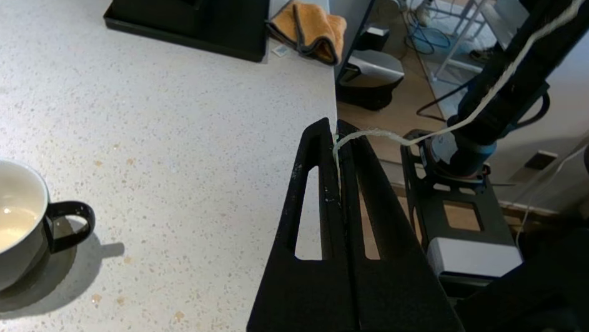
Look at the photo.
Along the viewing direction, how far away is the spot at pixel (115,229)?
40.7 centimetres
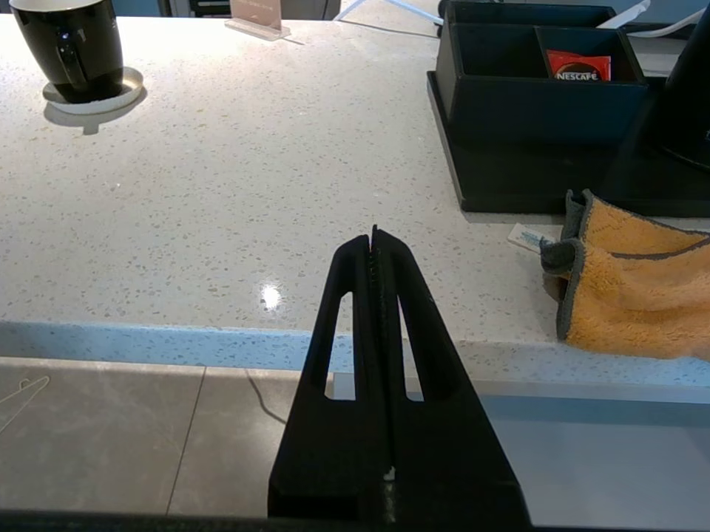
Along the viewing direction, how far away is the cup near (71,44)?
43.9 centimetres
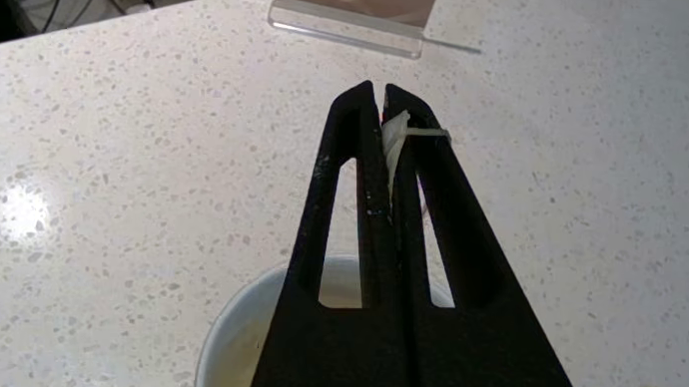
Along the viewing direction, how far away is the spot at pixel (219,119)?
35.2 centimetres
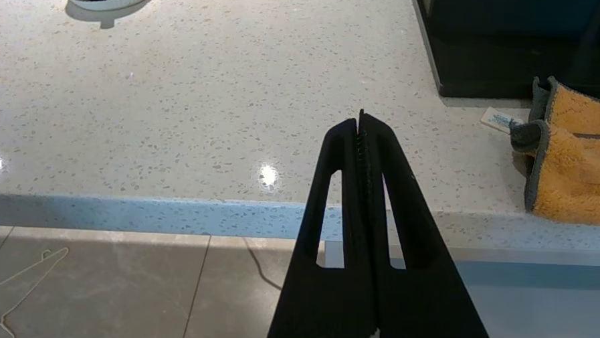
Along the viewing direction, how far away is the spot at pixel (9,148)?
34.0 centimetres
